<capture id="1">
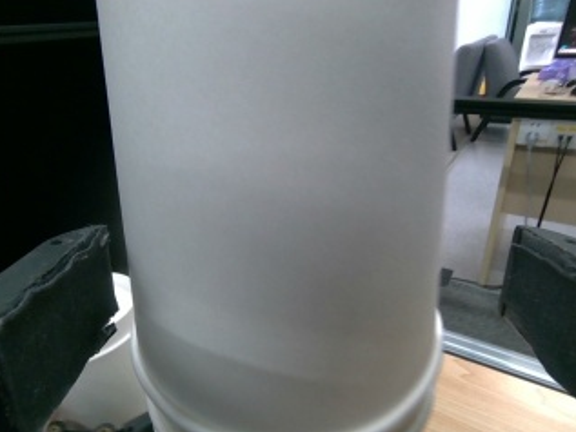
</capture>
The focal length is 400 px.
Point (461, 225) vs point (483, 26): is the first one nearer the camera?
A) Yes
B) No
A) Yes
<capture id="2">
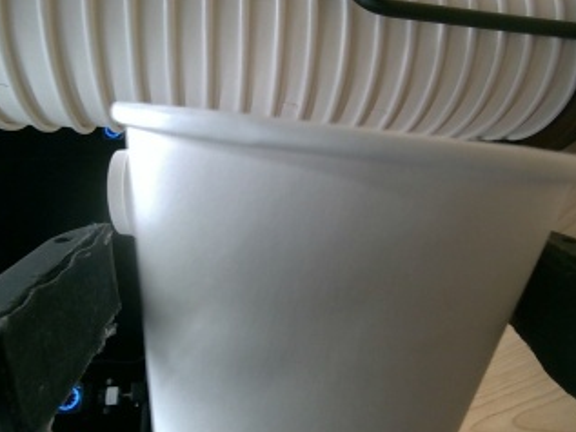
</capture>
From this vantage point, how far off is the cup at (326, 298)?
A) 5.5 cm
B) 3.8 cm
A) 5.5 cm
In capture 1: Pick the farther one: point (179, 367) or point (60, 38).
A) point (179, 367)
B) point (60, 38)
B) point (60, 38)
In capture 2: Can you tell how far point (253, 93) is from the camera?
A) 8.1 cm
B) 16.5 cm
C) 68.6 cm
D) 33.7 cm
B) 16.5 cm
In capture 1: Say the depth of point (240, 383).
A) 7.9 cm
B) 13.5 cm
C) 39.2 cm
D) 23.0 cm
A) 7.9 cm
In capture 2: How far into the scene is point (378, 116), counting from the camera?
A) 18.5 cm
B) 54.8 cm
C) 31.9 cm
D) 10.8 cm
A) 18.5 cm
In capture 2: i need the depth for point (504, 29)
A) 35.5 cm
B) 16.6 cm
B) 16.6 cm
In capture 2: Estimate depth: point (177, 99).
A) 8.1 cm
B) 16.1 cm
B) 16.1 cm
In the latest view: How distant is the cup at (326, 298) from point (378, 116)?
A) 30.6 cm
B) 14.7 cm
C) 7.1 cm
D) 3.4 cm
B) 14.7 cm
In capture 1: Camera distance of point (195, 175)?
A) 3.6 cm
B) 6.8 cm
B) 6.8 cm
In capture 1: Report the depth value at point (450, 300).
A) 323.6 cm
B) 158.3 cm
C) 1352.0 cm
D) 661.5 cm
B) 158.3 cm
